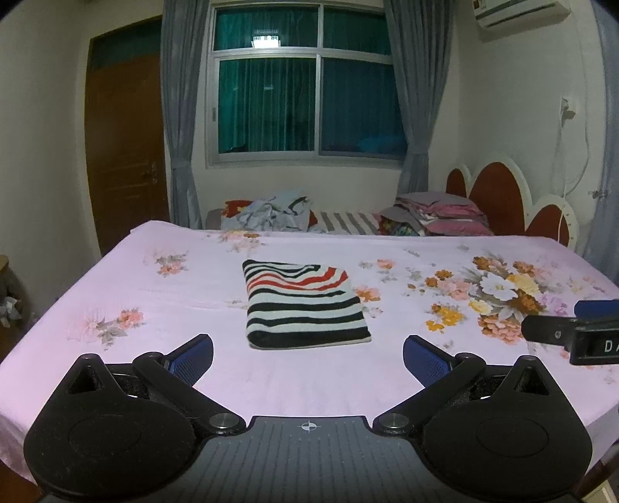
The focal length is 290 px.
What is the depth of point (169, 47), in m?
1.465
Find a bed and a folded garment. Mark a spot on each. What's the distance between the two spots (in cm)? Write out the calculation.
Bed: pixel (155, 302), depth ≈ 54.8 cm
Folded garment: pixel (304, 304), depth ≈ 52.2 cm
Gap in the image plane ≈ 31.9 cm
Depth gap = 54.8 - 52.2 = 2.6 cm
Straight-line distance = sqrt(gap in the image plane^2 + depth gap^2) = sqrt(31.9^2 + 2.6^2) = 32.0 cm
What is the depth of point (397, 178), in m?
2.226
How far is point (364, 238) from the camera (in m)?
0.956
